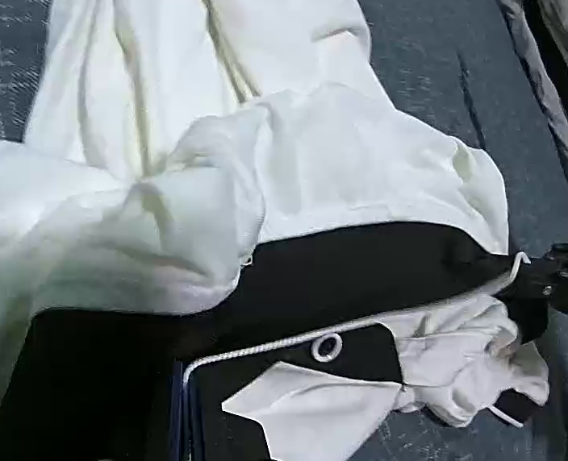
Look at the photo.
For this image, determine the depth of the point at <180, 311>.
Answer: 10.8cm.
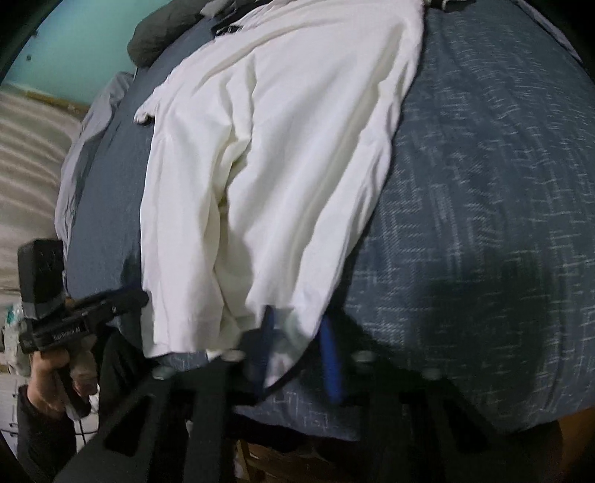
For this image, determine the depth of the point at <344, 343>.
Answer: 9.4cm.
